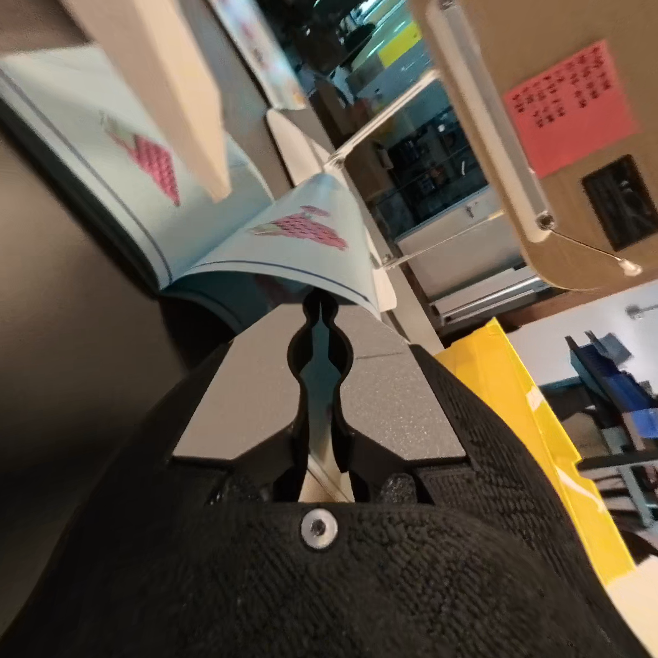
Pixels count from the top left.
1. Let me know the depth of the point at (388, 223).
About 3.961 meters.
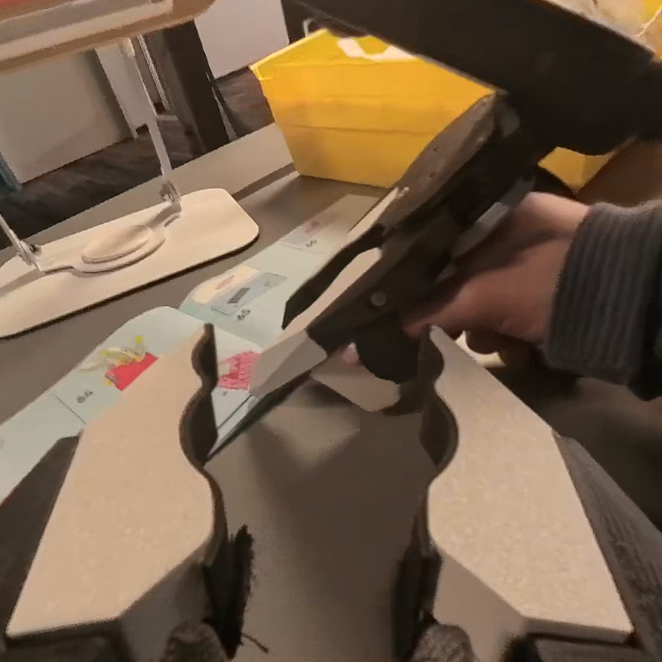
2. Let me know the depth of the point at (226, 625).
About 0.160 meters.
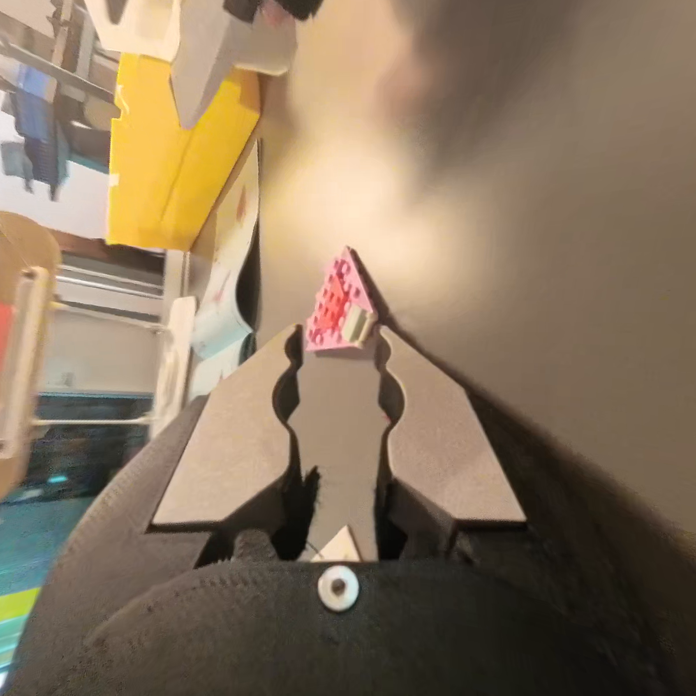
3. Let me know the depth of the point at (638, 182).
About 0.088 meters.
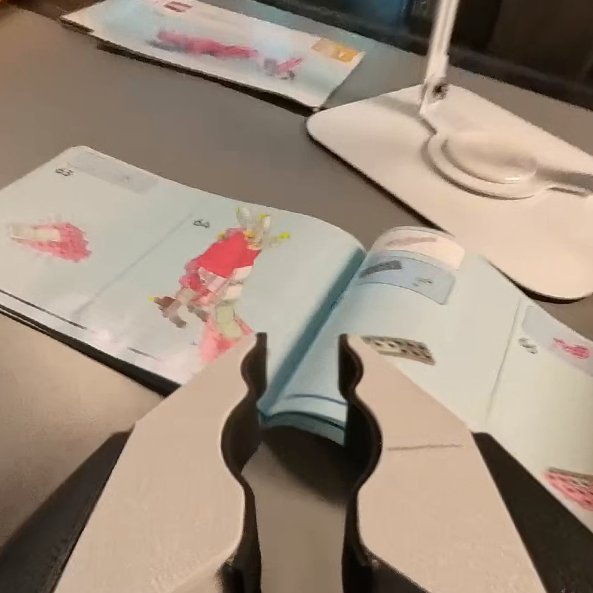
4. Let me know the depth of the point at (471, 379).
About 0.202 meters.
